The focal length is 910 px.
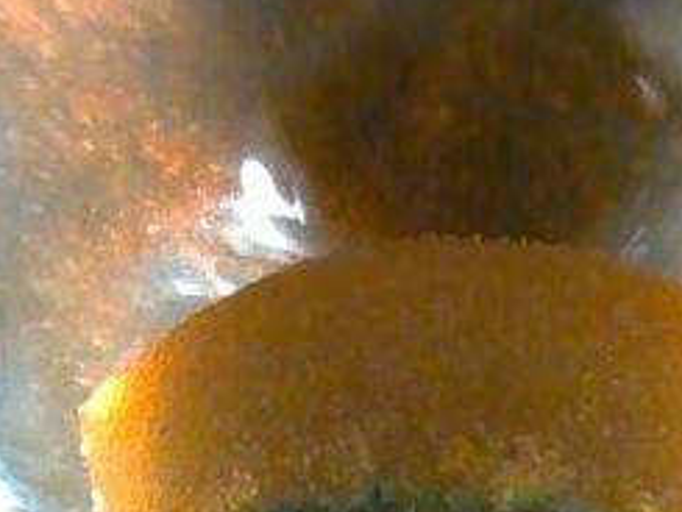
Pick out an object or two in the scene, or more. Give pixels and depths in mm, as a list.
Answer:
- sponge (441, 435): 65 mm

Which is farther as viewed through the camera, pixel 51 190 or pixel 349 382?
pixel 51 190

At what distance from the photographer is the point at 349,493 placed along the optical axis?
0.07 meters

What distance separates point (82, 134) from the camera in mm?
101

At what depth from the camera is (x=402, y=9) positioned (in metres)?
0.09

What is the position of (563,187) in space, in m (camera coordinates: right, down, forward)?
(0.025, -0.007, 0.098)

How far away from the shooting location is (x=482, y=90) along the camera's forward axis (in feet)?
0.30

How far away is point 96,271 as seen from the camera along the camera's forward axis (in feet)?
0.37

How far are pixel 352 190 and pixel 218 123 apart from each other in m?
0.02

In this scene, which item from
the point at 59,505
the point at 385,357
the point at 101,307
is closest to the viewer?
the point at 385,357

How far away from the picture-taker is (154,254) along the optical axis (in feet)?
0.36

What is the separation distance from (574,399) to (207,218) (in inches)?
2.10

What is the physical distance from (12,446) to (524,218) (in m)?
0.08

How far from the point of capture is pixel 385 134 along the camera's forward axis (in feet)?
0.32

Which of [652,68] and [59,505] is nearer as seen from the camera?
[652,68]

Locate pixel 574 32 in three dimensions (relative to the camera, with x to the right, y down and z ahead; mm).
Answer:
(23, -22, 88)

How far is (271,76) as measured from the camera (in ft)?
0.31
